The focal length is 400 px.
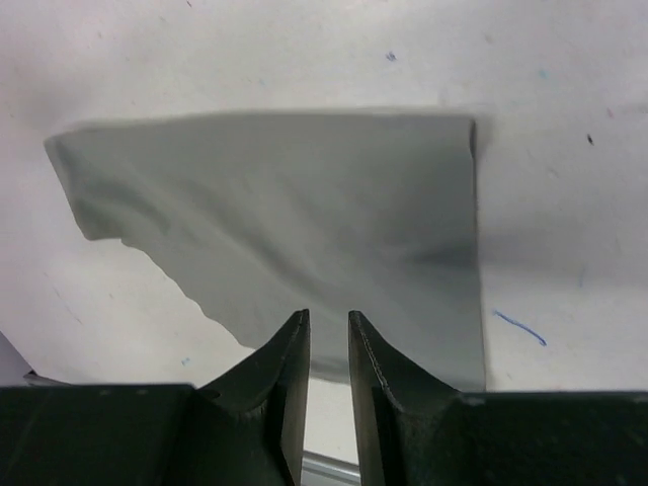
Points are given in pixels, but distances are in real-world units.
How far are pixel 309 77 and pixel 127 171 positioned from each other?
145mm

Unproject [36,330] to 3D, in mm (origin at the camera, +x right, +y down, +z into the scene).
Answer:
(-359, 99, 479)

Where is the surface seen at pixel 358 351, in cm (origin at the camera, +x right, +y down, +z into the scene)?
(0.8, 2.9, 11.4)

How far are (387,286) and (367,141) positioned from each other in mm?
68

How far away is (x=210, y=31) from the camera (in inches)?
6.26

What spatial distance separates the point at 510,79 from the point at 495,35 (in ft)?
0.04

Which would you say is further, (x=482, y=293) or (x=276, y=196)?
(x=276, y=196)

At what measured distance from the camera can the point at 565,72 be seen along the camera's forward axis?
112 millimetres

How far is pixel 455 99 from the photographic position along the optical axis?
12.9 cm

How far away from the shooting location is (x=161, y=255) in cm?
26.5

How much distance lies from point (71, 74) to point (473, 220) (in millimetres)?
223

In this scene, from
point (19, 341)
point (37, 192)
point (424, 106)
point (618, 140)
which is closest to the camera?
point (618, 140)

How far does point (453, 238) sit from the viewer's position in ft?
0.51

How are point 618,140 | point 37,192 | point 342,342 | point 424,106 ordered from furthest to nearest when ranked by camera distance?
point 37,192 > point 342,342 > point 424,106 > point 618,140

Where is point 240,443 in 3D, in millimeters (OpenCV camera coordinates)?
(-13, 27, 55)

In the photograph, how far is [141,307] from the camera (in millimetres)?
319

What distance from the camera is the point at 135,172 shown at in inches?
9.19

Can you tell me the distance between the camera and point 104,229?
285mm

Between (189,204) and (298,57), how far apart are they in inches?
4.41

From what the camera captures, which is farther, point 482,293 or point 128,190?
point 128,190

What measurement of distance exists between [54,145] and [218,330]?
0.540 ft

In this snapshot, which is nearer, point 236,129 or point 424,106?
point 424,106

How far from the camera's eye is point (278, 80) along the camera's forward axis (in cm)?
15.6
